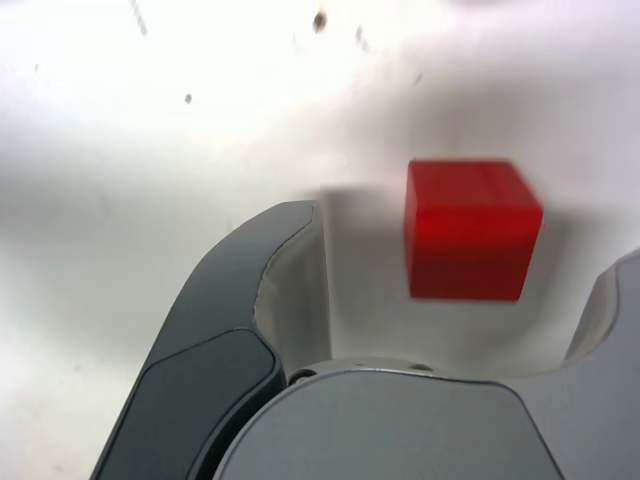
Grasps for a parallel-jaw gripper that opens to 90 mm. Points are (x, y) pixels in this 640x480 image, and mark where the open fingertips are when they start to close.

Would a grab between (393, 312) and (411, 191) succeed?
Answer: No

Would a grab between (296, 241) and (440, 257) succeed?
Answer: No

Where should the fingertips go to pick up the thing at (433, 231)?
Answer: [[368, 217], [551, 205]]

